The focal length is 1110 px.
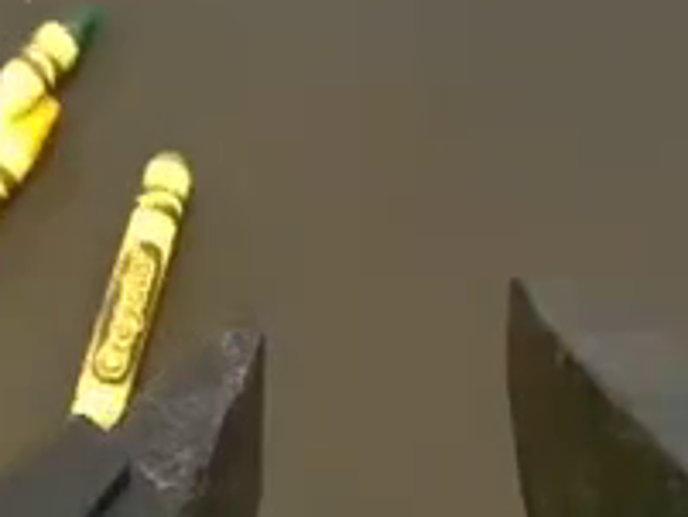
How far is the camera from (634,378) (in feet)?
0.271

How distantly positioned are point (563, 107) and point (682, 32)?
0.117 feet

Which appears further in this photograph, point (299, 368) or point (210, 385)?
point (299, 368)

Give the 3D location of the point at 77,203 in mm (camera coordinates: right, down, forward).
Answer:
(-52, -11, 212)

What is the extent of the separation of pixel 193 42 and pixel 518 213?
7.7 centimetres

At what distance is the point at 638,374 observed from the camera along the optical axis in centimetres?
8.3

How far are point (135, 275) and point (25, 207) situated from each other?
0.097ft

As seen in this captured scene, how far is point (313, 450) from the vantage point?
19.5 cm

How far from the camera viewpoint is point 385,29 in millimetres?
238

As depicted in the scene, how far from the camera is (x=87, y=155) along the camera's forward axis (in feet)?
0.712

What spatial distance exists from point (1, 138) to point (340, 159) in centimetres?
6.7

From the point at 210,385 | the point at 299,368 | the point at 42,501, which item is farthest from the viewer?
the point at 299,368

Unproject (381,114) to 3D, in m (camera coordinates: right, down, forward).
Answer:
(0.007, -0.030, 0.228)

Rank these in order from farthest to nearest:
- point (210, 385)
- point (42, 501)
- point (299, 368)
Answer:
1. point (299, 368)
2. point (210, 385)
3. point (42, 501)

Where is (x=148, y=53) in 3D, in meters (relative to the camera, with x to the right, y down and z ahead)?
(-0.041, -0.044, 0.230)

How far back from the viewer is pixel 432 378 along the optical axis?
20.3cm

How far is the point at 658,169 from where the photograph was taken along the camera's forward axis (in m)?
0.227

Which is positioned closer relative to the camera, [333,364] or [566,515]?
[566,515]

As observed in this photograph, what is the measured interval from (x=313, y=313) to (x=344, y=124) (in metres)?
0.042

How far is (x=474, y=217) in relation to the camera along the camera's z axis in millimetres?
219

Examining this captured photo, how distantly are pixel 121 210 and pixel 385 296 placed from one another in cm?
5.3

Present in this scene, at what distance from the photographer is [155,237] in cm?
20.3
